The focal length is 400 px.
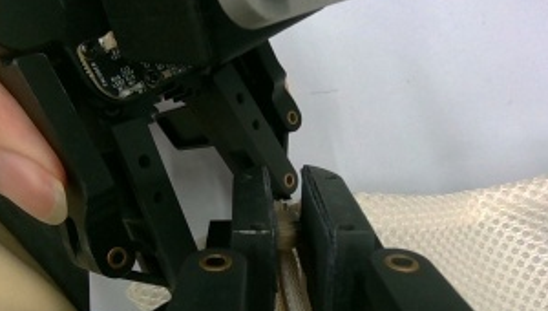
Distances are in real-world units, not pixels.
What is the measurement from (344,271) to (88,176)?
58 mm

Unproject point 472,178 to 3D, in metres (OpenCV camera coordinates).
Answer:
(0.088, 0.010, 0.181)

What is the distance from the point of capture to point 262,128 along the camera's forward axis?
0.452 ft

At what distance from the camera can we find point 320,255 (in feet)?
0.298

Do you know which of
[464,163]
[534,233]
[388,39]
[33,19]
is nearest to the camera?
[33,19]

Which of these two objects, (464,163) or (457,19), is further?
(457,19)

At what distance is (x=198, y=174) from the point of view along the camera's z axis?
0.590ft

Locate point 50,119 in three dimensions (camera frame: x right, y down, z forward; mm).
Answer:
(-45, -7, 77)

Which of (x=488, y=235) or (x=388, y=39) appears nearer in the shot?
(x=488, y=235)

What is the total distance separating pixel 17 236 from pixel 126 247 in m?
0.187

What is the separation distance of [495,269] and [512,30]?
0.418ft

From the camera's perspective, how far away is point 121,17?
77 mm

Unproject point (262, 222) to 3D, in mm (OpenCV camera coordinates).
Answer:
(-3, 15, 89)

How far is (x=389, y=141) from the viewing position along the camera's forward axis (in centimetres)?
18.7

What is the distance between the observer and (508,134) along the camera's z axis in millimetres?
190

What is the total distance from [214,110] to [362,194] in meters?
0.081

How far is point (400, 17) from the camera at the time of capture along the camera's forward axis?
216mm

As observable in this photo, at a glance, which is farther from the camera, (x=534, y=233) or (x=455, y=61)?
(x=455, y=61)

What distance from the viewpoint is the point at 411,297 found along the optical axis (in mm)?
70

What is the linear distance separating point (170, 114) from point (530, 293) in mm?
157

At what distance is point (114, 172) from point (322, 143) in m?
0.113

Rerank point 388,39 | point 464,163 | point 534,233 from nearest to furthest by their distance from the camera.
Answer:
point 534,233, point 464,163, point 388,39

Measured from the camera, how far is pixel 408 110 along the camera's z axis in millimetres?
194
